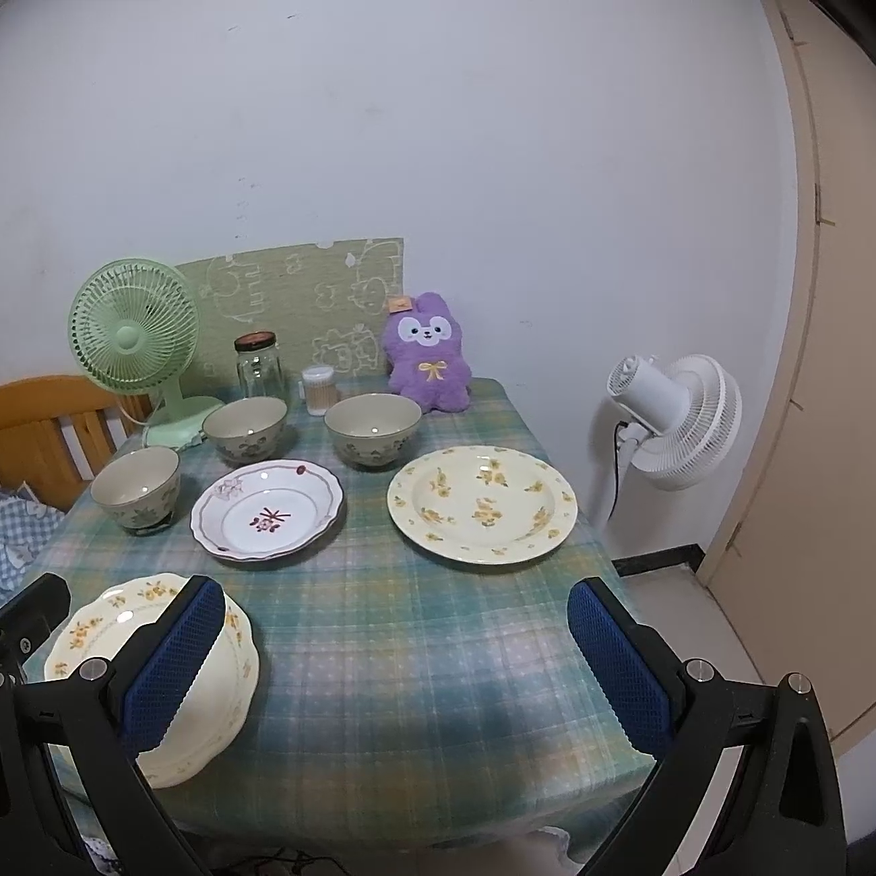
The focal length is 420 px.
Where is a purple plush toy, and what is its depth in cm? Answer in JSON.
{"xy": [422, 339], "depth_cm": 65.4}
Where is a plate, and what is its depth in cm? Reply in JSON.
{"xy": [489, 506], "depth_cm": 46.0}
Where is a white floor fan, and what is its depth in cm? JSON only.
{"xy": [684, 409], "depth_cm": 63.2}
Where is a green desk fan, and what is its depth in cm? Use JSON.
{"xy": [133, 321], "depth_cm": 46.9}
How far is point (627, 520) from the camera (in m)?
1.067
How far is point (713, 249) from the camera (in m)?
0.644
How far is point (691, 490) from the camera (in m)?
1.022
